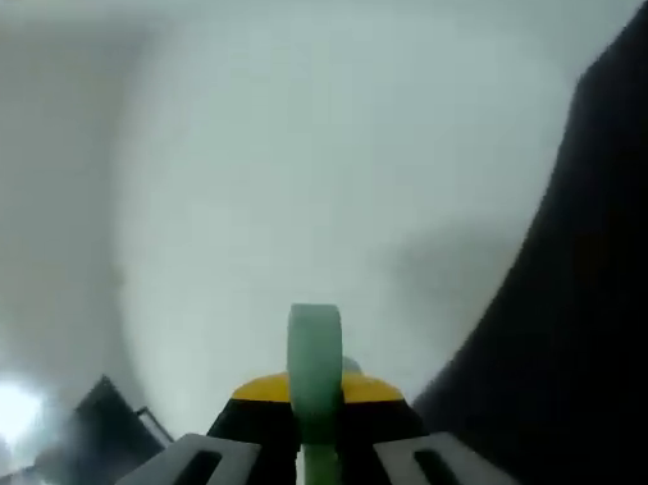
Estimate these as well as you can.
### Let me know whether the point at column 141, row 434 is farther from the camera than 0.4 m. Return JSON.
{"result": true}

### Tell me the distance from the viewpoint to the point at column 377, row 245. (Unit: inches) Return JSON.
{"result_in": 22.4}

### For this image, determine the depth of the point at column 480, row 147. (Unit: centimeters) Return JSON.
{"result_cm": 43.0}

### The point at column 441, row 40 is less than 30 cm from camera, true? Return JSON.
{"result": false}

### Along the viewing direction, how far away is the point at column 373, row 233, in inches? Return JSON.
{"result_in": 22.3}

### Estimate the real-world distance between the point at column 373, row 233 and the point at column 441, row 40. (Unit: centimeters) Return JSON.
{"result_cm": 44.8}

